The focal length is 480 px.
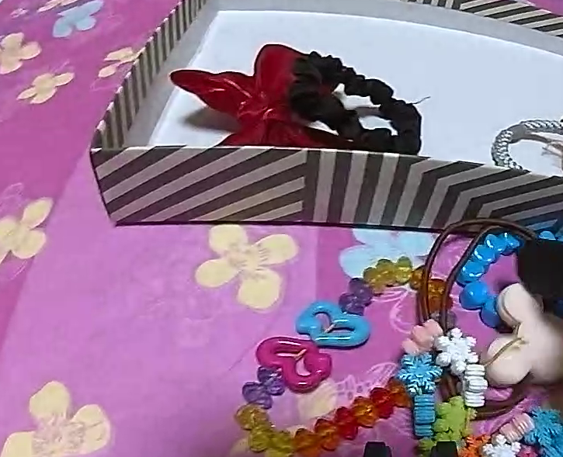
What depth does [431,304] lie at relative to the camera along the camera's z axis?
6.07 inches

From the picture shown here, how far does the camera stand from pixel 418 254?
0.572 feet

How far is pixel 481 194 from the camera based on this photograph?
0.162m

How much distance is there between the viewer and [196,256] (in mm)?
174

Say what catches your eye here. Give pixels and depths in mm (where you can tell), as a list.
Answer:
- rainbow bead chain (328, 425)
- striped box (334, 194): 168 mm
- snowflake strand (452, 372)
- flowered pink cover (23, 356): 147 mm
- silver ring bracelet (548, 150)
- red-and-black scrunchie (303, 99): 193 mm

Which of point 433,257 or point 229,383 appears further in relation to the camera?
point 433,257

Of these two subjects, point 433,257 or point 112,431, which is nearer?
point 112,431

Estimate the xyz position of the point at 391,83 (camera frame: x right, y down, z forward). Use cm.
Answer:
(5.8, -8.4, 26.0)

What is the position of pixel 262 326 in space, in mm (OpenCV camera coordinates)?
(-6, 31, 154)

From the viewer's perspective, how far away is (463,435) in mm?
120

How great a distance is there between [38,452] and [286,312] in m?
0.095

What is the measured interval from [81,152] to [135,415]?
0.140 metres

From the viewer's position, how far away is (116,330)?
0.154 meters

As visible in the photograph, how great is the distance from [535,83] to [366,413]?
0.263 meters

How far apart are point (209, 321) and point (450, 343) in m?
0.078

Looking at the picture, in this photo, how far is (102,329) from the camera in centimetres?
15.4

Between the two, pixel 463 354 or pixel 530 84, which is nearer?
pixel 463 354

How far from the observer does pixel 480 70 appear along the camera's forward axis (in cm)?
28.4
